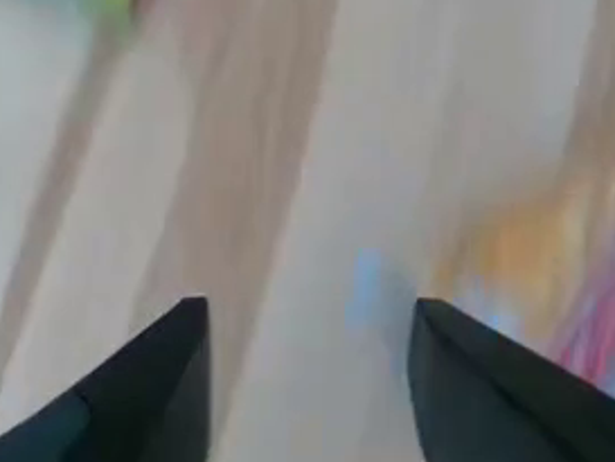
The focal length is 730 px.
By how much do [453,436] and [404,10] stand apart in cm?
20.9

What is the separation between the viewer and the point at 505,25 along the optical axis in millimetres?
261

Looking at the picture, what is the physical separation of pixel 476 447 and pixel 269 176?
0.19 metres

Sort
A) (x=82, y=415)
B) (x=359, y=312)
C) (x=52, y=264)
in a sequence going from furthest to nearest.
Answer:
(x=52, y=264), (x=359, y=312), (x=82, y=415)

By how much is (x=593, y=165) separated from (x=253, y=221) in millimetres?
113

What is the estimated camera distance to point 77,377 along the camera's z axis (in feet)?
0.85

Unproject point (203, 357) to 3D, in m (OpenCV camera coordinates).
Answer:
(-0.013, 0.015, 0.090)

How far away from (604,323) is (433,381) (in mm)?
151

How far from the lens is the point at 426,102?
25.9 centimetres

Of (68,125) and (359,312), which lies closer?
(359,312)

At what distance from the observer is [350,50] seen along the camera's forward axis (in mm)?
270

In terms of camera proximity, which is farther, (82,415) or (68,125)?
(68,125)

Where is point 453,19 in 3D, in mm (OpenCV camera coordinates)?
(52, -76, 265)

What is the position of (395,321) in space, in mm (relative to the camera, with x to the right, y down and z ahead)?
(28, 29, 242)

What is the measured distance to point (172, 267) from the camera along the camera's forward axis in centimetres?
26.3

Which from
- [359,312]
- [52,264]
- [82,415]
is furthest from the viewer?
[52,264]

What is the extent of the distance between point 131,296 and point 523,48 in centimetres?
16.3

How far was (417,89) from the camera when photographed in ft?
0.85

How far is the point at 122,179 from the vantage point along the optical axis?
0.28m

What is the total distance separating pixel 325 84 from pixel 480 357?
0.19 m

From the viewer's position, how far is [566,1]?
25.8 centimetres

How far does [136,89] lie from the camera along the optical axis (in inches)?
11.23
